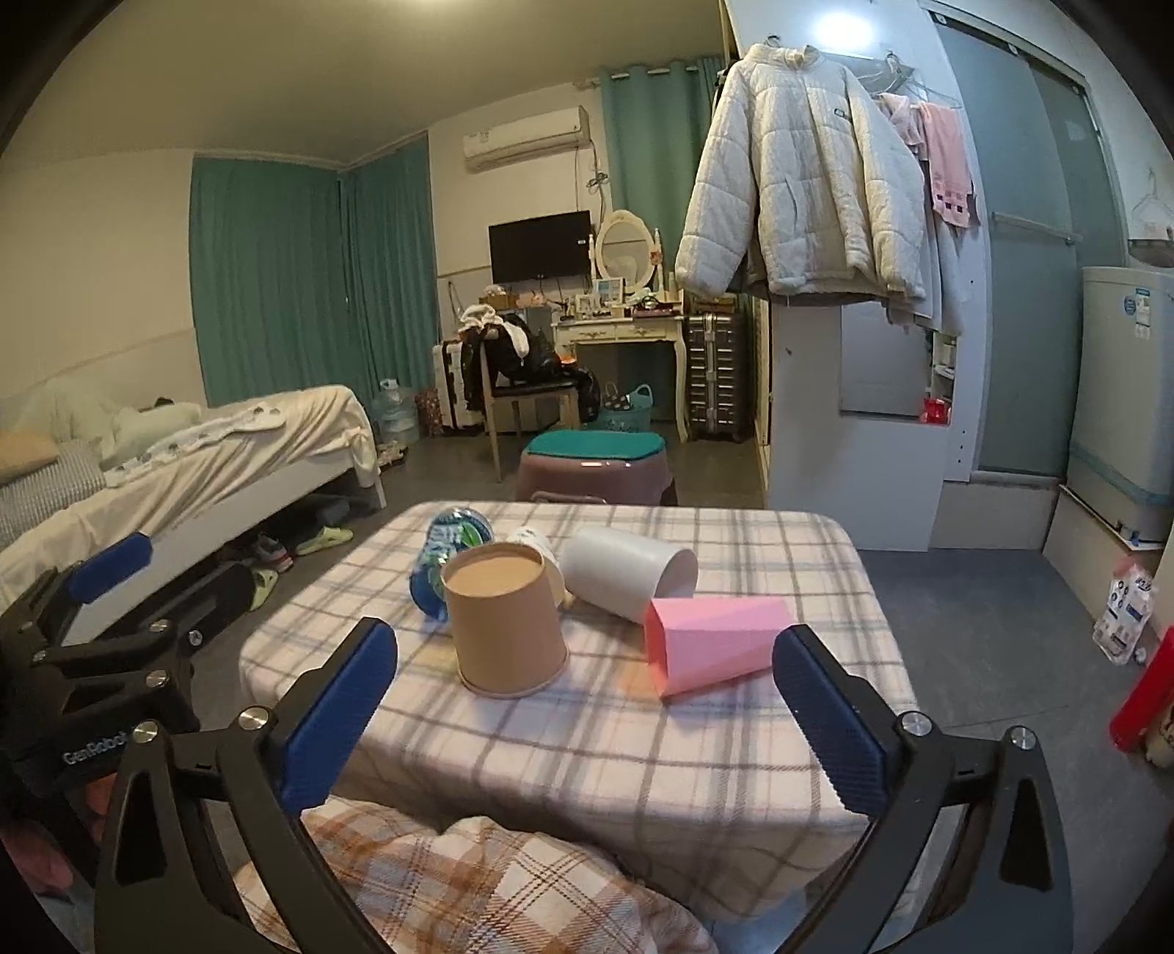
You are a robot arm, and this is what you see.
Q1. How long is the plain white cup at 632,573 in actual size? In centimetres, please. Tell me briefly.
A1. Around 11.7 centimeters long.

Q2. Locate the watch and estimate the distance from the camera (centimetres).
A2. I'd need a view that shows the watch, and this one doesn't.

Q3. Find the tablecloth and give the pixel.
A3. 661,756

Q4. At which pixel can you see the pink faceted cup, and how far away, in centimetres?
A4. 716,643, 27.0 centimeters

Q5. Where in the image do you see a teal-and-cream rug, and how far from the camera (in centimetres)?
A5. I can't tell, because I don't see any teal-and-cream rug.

